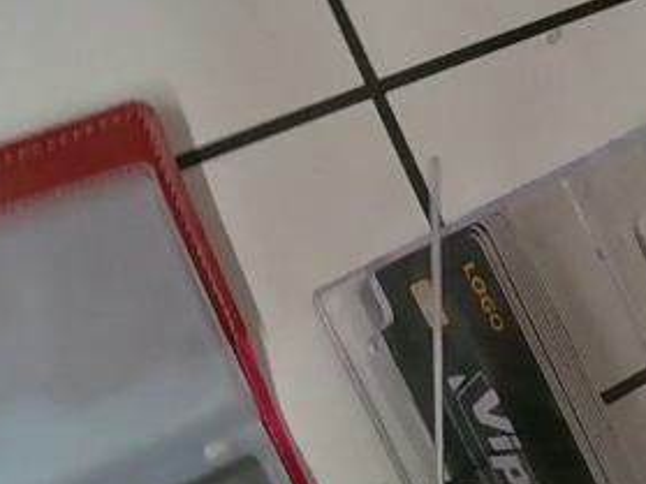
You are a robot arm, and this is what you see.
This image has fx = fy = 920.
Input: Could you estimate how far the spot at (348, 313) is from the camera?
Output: roughly 22.5 centimeters
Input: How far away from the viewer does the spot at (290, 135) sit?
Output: roughly 23.0 centimeters
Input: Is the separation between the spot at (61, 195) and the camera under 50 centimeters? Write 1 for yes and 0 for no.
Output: 1
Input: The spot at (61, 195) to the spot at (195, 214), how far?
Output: roughly 2.8 centimeters
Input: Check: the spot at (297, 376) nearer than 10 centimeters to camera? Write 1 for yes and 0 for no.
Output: 0
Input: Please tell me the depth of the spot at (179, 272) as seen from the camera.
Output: roughly 20.7 centimeters
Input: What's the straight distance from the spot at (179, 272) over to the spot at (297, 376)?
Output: roughly 3.9 centimeters
